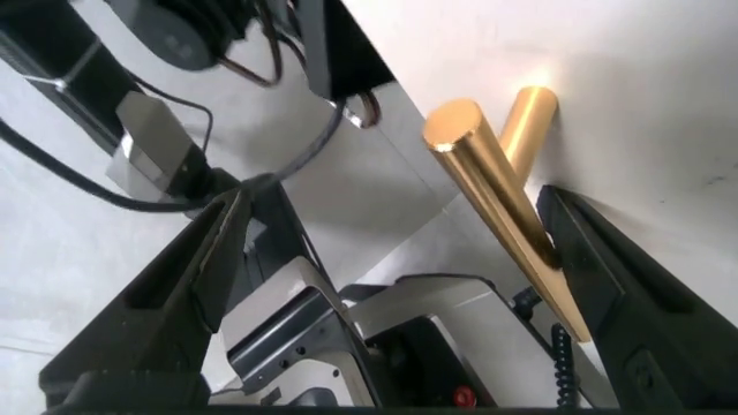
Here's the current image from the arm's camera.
what depth is the surface at (187, 115) at
No need to be exact.
=> 0.60 m
What's the distance from my viewpoint to the surface at (374, 307)? No need to be exact.
=> 0.67 m
From the camera's viewpoint, is the surface at (328, 40) closer in than the surface at (66, 277)?
=> Yes
Check whether the distance from the camera to the surface at (313, 348) is below 0.71 m.
=> Yes
Which has the lower depth value, the surface at (356, 74) or the surface at (355, 297)?
=> The surface at (356, 74)
Estimate the real-world distance between the surface at (374, 307) and the surface at (356, 74). No need to be exact.
=> 0.57 m
